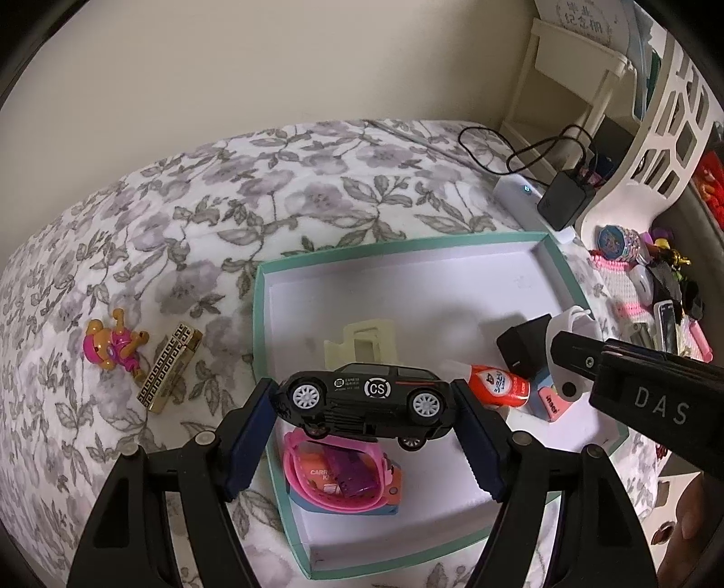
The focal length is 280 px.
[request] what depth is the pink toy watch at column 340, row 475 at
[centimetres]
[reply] Around 13.8 centimetres.
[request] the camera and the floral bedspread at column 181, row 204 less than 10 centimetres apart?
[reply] No
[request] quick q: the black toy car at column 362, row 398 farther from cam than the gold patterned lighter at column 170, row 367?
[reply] No
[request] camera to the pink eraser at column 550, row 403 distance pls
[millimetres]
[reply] The camera is 169 millimetres from the pink eraser at column 550, row 403.
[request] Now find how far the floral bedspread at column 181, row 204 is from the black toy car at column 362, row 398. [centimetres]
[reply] I'd say 33.5 centimetres.
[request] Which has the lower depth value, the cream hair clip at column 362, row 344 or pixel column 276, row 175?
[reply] The cream hair clip at column 362, row 344 is nearer the lens.
